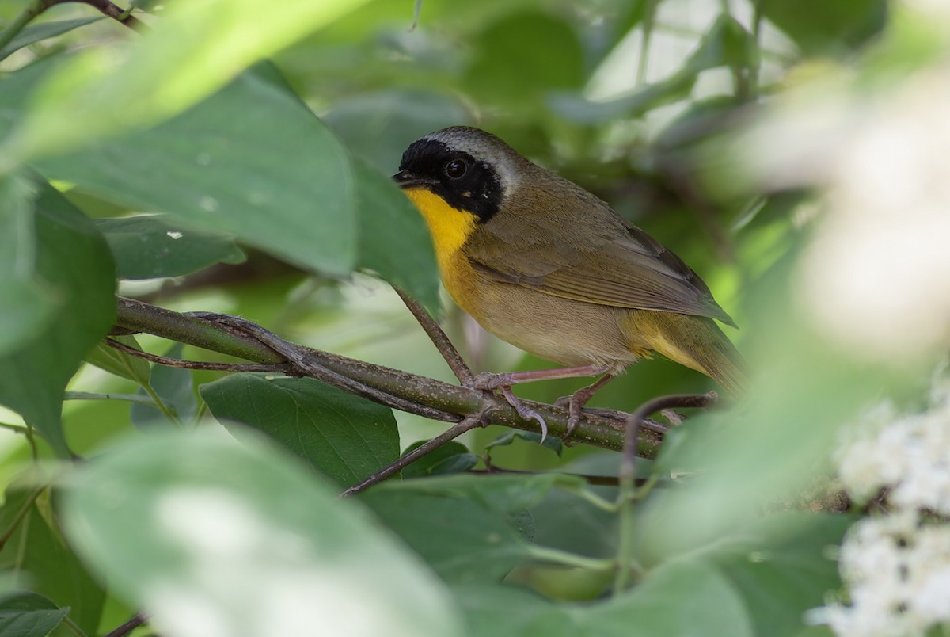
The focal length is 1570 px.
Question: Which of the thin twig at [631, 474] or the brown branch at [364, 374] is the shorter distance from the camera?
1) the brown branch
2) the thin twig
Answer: 2

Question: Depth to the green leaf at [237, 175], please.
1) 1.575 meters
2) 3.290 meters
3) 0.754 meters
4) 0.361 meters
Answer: 4

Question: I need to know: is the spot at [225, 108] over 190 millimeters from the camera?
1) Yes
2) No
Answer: 1

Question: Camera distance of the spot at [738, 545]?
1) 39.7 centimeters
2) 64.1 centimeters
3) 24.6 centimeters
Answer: 1

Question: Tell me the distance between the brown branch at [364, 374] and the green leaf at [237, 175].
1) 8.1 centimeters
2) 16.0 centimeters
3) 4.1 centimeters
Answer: 2

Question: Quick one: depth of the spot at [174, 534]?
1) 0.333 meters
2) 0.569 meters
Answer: 1

